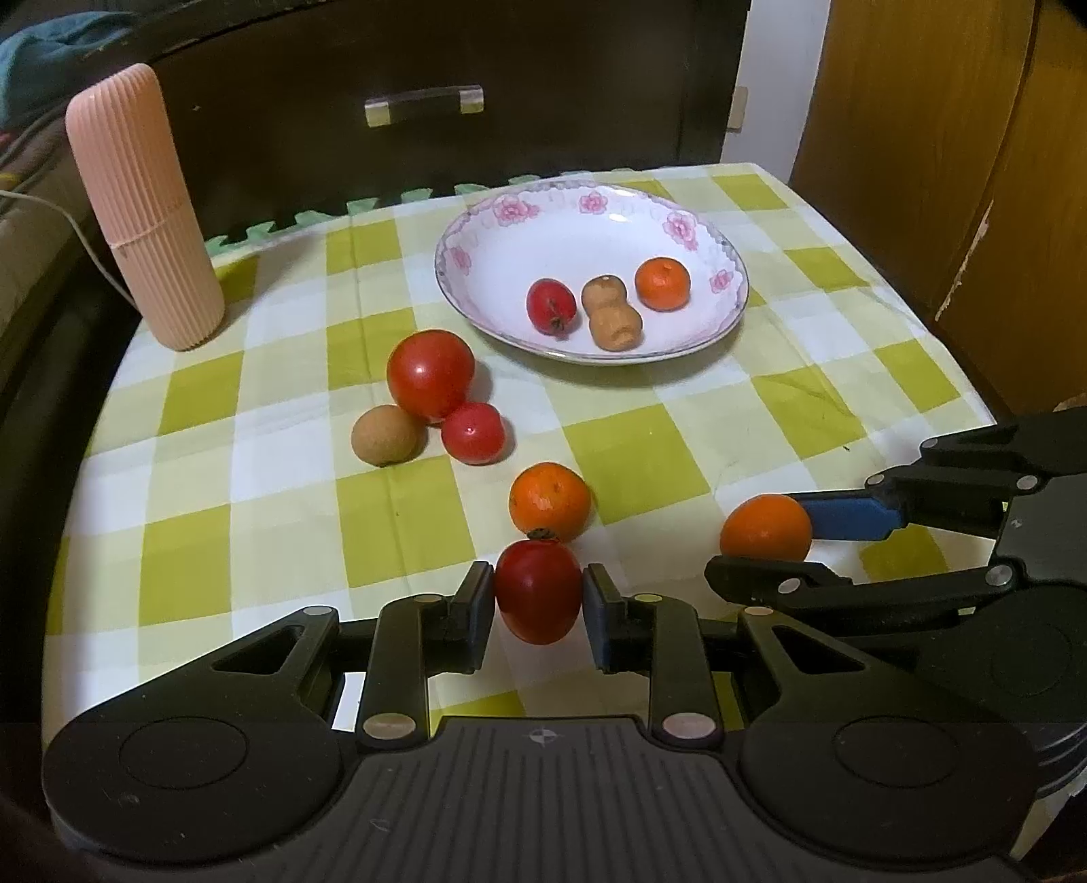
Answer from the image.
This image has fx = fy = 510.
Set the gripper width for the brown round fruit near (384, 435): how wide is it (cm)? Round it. ~3 cm
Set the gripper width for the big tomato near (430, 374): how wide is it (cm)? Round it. ~4 cm
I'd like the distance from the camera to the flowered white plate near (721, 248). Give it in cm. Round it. ~29 cm
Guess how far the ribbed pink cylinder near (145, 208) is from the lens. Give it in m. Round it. ~0.19 m
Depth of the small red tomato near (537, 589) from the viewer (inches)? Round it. ~6 in
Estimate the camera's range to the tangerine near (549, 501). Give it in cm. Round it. ~20 cm
